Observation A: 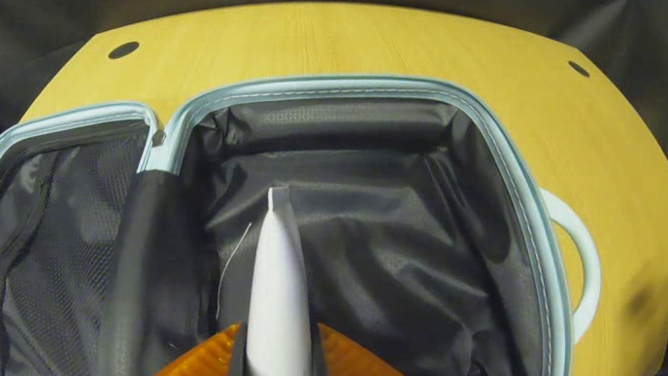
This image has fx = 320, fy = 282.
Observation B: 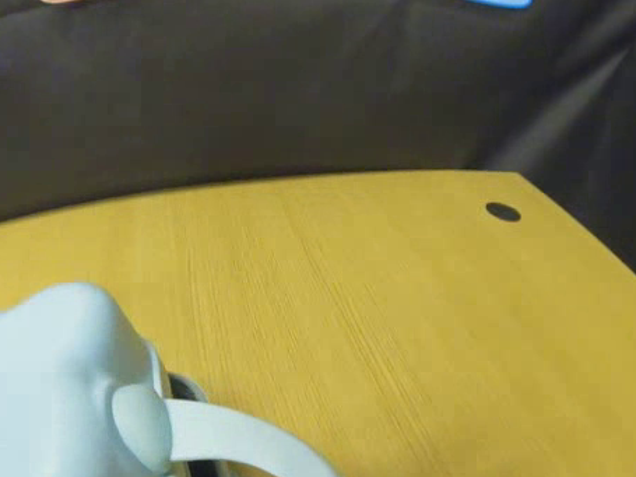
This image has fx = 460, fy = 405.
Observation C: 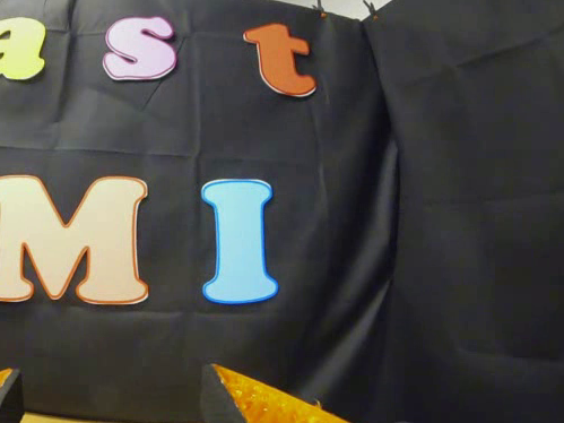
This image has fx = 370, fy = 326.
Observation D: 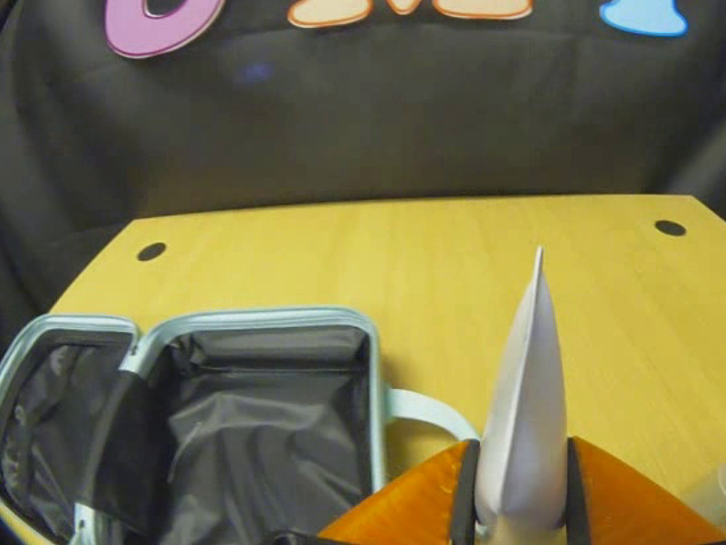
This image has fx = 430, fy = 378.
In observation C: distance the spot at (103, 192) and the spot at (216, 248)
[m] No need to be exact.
0.28 m
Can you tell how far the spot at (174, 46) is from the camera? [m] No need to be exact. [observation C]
0.83 m
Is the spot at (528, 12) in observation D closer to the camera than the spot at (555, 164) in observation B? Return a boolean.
true
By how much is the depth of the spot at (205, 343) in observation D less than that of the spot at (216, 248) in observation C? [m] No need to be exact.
0.38 m
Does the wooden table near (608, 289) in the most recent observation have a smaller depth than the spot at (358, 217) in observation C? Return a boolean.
true
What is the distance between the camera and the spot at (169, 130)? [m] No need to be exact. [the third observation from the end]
0.54 m
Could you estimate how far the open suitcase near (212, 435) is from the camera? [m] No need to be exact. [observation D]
0.32 m
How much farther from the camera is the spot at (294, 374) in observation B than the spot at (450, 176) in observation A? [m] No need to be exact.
0.11 m
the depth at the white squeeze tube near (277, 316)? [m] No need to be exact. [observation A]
0.10 m
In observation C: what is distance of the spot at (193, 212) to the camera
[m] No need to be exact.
0.75 m
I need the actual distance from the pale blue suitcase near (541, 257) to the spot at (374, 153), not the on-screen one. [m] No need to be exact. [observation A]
0.15 m
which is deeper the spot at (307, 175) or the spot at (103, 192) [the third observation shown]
the spot at (307, 175)
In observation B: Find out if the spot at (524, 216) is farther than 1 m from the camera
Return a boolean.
false
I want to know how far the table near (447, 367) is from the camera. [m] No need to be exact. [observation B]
0.36 m
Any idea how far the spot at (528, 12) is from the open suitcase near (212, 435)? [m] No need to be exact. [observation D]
0.69 m
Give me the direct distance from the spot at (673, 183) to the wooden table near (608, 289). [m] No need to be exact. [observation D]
0.42 m
